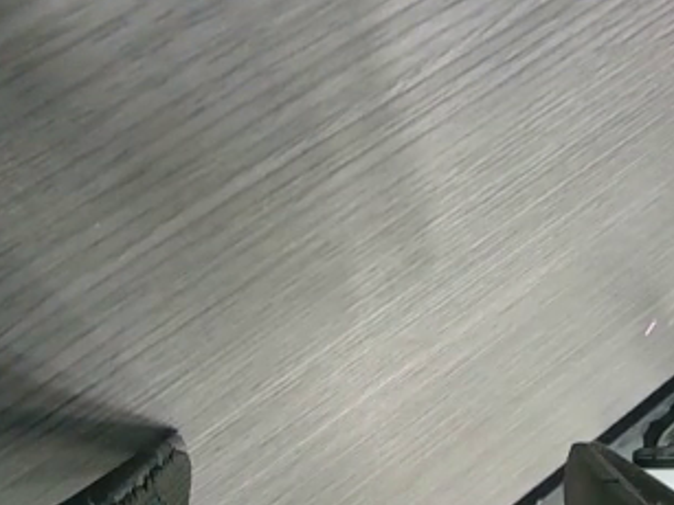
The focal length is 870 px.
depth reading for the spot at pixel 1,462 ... 12.3 cm
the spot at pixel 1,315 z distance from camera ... 10.4 cm
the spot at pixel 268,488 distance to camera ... 18.7 cm
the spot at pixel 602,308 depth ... 25.0 cm
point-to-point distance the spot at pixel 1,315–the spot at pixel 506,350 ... 14.6 cm
